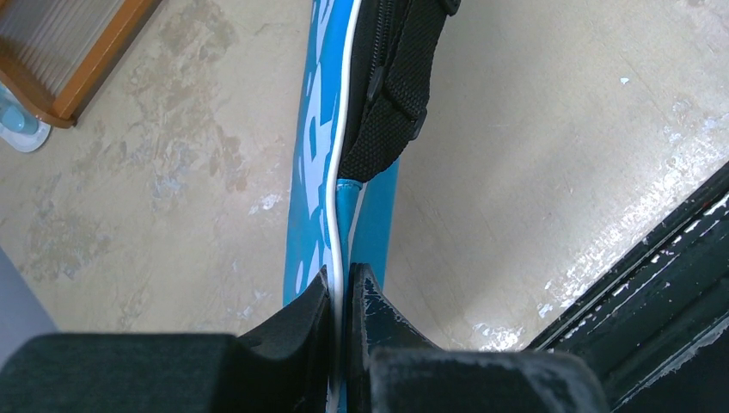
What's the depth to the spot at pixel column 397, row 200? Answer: Its depth is about 13.2 inches.
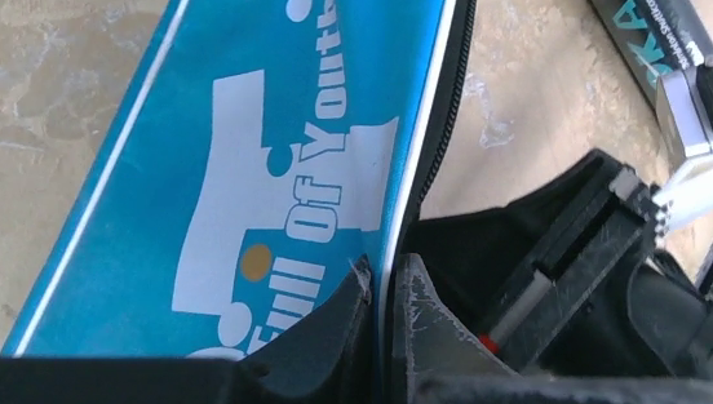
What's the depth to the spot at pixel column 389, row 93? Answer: Its depth is about 5.7 inches.
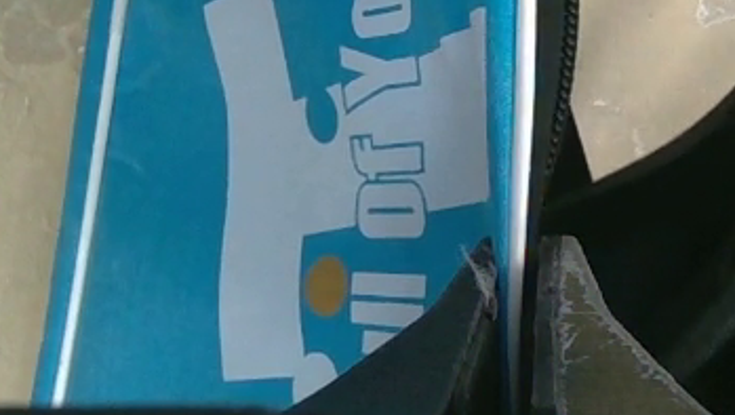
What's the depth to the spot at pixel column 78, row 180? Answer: Its depth is about 11.3 inches.
